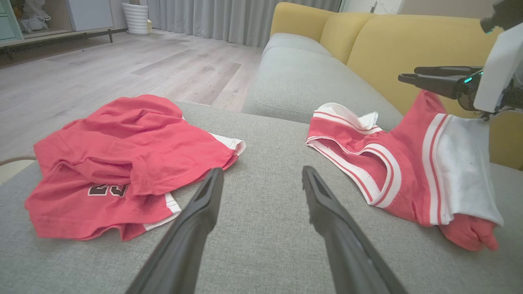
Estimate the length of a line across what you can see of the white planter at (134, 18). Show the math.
True size ≈ 27.4 cm
Opposite edges: (126, 19), (147, 18)
Size in pixels = √((147 − 126)² + (19 − 18)²) = 21 px
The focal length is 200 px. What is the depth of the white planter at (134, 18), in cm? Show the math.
Distance = focal length × true size / size in pixels = 200 × 27.4 / 21 = 261.0 cm
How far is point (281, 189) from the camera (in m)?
0.249
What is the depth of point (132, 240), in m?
0.177
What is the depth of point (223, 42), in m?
3.227
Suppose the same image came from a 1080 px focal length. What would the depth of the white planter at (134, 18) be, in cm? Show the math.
Distance = focal length × true size / size in pixels = 1080 × 27.4 / 21 = 1409.1 cm
